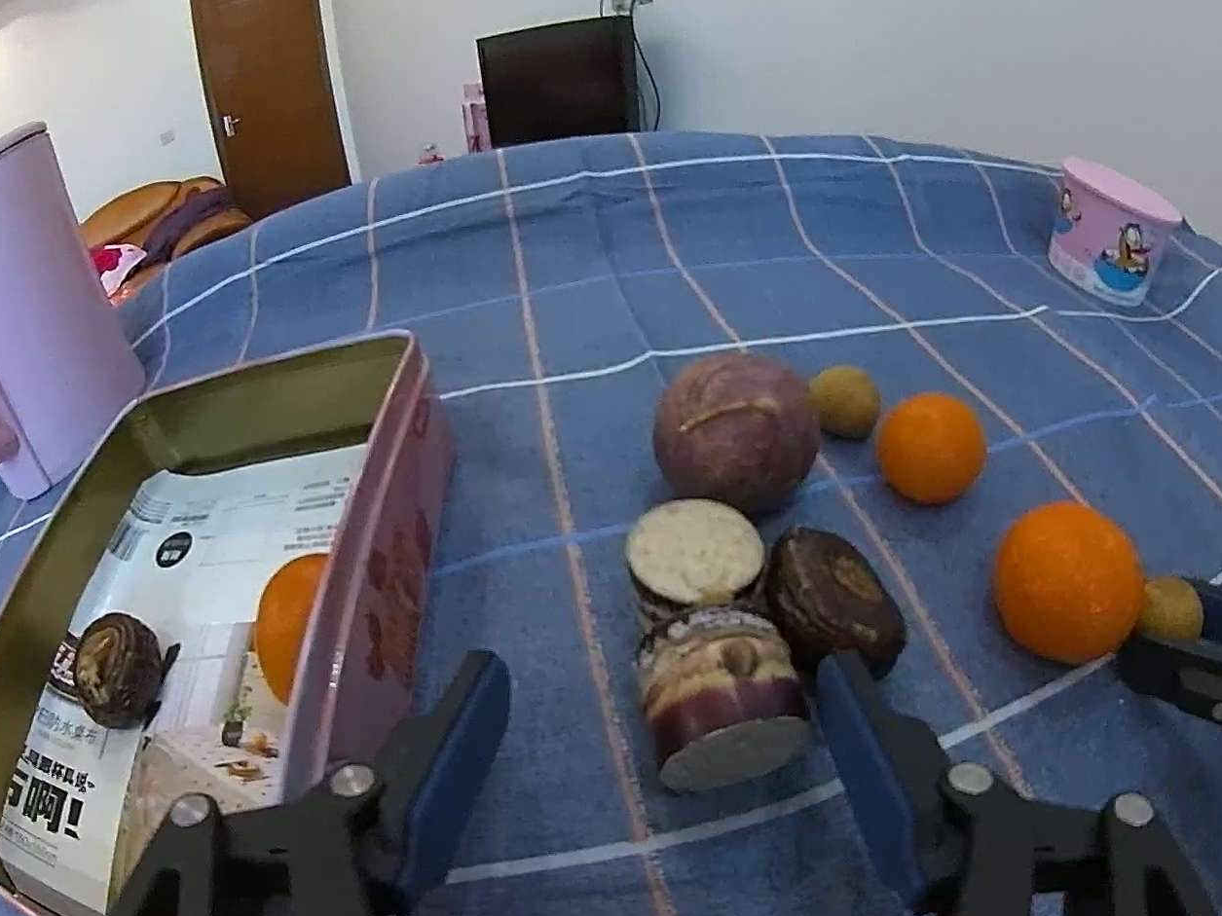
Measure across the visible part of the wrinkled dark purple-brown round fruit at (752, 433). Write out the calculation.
Physical span ~ 4.6 cm
Edge pixels: (658, 409), (817, 450)
Span in pixels = sqrt((817 - 658)**2 + (450 - 409)**2) = 164 px
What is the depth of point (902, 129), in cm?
96.7
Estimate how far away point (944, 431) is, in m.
0.168
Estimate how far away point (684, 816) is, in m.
0.118
